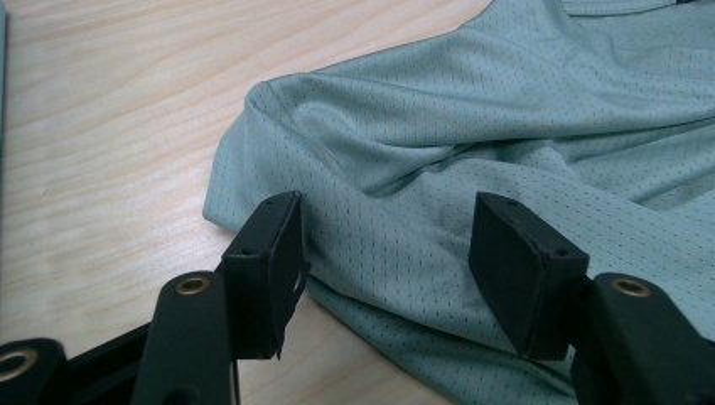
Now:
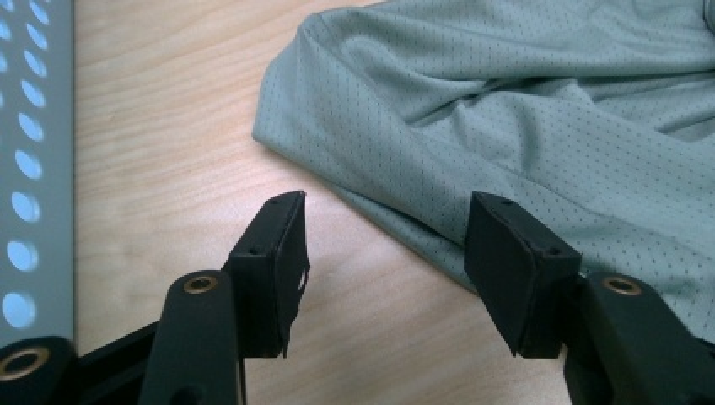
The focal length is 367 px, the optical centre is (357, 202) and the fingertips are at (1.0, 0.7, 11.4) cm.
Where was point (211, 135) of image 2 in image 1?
[156, 210]
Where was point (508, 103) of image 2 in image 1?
[478, 172]
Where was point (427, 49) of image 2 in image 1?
[387, 115]
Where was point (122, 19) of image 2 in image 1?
[62, 70]
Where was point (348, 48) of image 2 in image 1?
[301, 115]
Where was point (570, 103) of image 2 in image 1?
[545, 174]
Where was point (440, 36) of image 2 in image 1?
[401, 100]
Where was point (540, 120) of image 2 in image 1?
[515, 192]
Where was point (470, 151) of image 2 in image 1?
[437, 225]
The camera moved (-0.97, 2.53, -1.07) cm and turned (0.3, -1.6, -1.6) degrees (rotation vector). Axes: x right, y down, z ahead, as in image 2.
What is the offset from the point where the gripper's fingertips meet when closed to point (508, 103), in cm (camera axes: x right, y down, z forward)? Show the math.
Match in image 1: (478, 172)
Lens distortion: small
Corrected for the turn = (478, 172) rotated by (-0.3, 1.6, 1.6) degrees = (490, 177)
Parallax in y = 177 - 103 = 74 px
Pixels from centre = 177 - 202 = -25 px
Depth = (focal length * move down - pixels from centre * move ahead) / parallax = (367 * 2.53 - (-25) * (-1.07)) / 74 = (928.51 - 26.75) / 74 = 901.76 / 74 = 12.2 cm
Right of the camera = (x - centre x) * depth / focal length = (508 - 357) * 12.2 / 367 = 5.0 cm
Down from the camera = (y - centre y) * depth / focal length = (103 - 202) * 12.2 / 367 = -3.3 cm
Offset = (right, down, depth) - fingertips = (5.0, -3.3, 12.2) - (1.0, 0.7, 11.4) = (4.0, -4.0, 0.8) cm
Between the fingers? no
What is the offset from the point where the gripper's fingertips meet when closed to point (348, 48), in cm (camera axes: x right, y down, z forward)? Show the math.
Match in image 1: (301, 115)
Lens distortion: small
Corrected for the turn = (301, 115) rotated by (-0.3, 1.6, 1.6) degrees = (314, 116)
Parallax in y = 116 - 48 = 68 px
Pixels from centre = 116 - 202 = -86 px
Depth = (focal length * move down - pixels from centre * move ahead) / parallax = (367 * 2.53 - (-86) * (-1.07)) / 68 = (928.51 - 92.02) / 68 = 836.49 / 68 = 12.3 cm
Right of the camera = (x - centre x) * depth / focal length = (348 - 357) * 12.3 / 367 = -0.3 cm
Down from the camera = (y - centre y) * depth / focal length = (48 - 202) * 12.3 / 367 = -5.2 cm
Offset = (right, down, depth) - fingertips = (-0.3, -5.2, 12.3) - (1.0, 0.7, 11.4) = (-1.3, -5.9, 0.9) cm
Between the fingers? no
